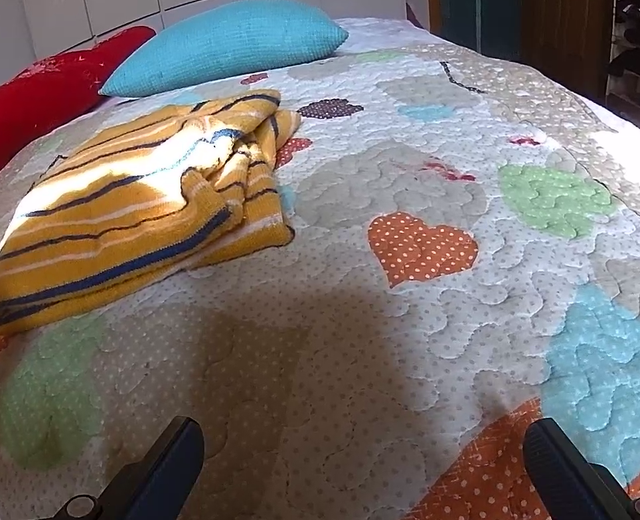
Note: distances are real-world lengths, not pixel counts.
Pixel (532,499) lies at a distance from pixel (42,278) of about 10.0 inches.
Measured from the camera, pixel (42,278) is 7.6 inches away.
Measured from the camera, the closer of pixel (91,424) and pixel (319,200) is pixel (91,424).
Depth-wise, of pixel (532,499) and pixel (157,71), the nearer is pixel (532,499).
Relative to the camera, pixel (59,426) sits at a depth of 5.9 inches.
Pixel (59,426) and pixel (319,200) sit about 7.8 inches from each other.
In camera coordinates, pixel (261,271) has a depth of 8.3 inches.
